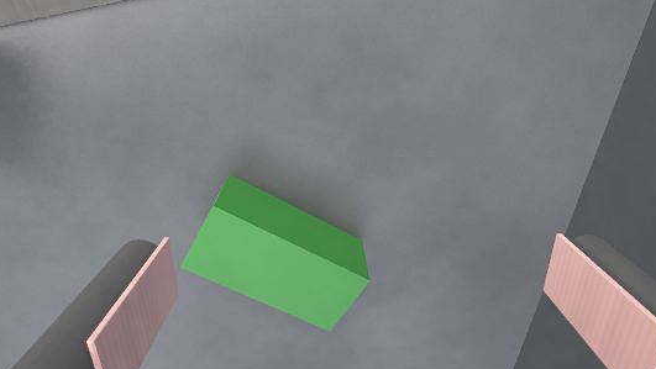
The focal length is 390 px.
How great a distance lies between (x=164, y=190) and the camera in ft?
0.618

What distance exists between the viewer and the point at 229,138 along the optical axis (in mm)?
178

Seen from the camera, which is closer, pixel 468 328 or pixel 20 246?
pixel 20 246

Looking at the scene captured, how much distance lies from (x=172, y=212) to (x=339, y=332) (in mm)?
117

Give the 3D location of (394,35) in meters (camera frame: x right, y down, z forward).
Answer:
(0.028, -0.062, 0.161)

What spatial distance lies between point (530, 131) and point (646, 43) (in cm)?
106.0

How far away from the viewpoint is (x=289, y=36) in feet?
0.525

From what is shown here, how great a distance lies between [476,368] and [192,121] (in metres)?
0.223

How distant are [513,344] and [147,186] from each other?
22.8 cm

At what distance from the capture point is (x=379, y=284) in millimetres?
216

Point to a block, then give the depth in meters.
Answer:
(278, 254), 0.167 meters

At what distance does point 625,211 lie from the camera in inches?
44.68

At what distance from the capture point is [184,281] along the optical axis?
8.34 inches

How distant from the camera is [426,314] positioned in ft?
0.741

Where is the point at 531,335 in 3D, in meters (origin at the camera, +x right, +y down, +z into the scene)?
(0.695, 0.514, 1.334)

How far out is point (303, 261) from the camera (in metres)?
0.169
